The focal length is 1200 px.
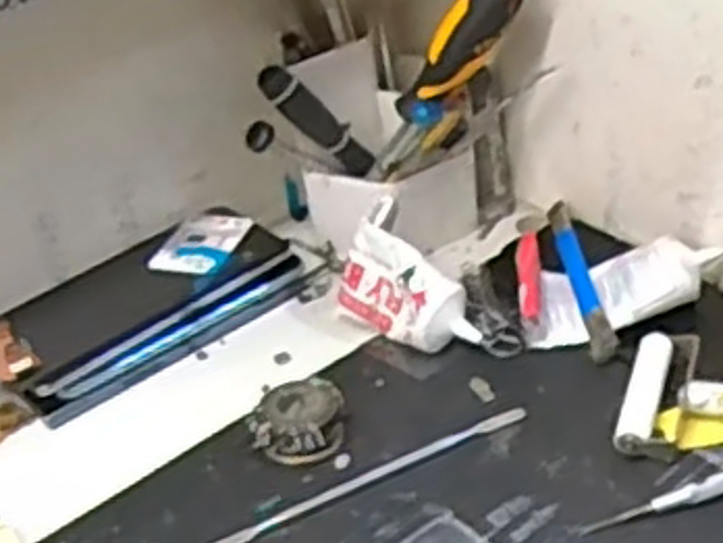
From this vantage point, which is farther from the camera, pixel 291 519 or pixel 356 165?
pixel 356 165

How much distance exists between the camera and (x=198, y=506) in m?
0.553

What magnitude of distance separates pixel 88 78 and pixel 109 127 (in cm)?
3.1

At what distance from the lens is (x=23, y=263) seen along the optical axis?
0.641 meters

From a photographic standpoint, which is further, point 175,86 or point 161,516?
point 175,86

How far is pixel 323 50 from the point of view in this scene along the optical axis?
0.667 metres

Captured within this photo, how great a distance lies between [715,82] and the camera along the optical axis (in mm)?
572

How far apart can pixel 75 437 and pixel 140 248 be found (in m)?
0.130

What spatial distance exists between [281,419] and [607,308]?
7.11 inches

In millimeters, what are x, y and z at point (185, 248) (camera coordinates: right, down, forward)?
(-99, -13, 677)

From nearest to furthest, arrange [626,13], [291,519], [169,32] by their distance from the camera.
[291,519], [626,13], [169,32]

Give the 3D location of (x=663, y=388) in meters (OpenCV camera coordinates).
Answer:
(0.143, 0.055, 0.561)

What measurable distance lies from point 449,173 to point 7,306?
0.853 ft

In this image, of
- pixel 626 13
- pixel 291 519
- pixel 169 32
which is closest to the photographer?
pixel 291 519

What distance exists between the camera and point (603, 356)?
0.597 meters

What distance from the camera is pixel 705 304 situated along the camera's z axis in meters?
0.629

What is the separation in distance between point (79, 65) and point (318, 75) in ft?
0.423

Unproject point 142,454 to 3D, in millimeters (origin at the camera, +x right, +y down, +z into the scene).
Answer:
(-106, 89, 582)

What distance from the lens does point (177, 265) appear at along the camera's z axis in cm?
66.3

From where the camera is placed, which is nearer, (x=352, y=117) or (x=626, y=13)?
(x=626, y=13)

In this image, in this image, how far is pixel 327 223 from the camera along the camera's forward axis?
704 mm

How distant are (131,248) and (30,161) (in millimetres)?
82

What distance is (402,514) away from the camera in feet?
1.750
